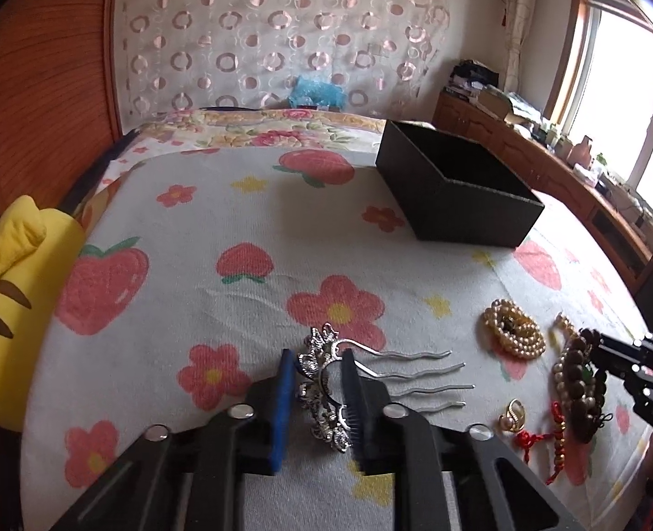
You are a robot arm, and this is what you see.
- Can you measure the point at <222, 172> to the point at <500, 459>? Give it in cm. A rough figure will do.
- 28 cm
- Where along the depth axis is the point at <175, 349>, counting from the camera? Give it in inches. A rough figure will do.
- 5 in
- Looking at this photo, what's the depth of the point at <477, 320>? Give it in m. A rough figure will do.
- 0.17 m
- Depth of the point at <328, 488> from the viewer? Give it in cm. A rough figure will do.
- 9 cm
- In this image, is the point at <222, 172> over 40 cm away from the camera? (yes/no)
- no
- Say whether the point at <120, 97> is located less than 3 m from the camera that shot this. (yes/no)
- yes
